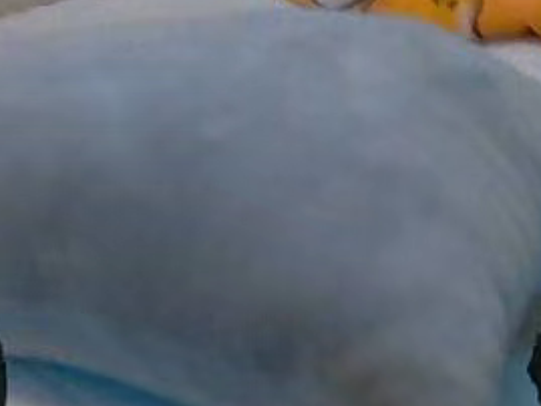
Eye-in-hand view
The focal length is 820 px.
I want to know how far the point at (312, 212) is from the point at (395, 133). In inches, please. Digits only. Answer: 1.9
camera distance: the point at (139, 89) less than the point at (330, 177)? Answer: No.
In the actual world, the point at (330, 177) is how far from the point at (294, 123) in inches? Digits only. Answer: 1.3
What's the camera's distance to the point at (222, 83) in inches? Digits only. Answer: 12.8
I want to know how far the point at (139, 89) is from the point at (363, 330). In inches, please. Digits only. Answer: 5.8
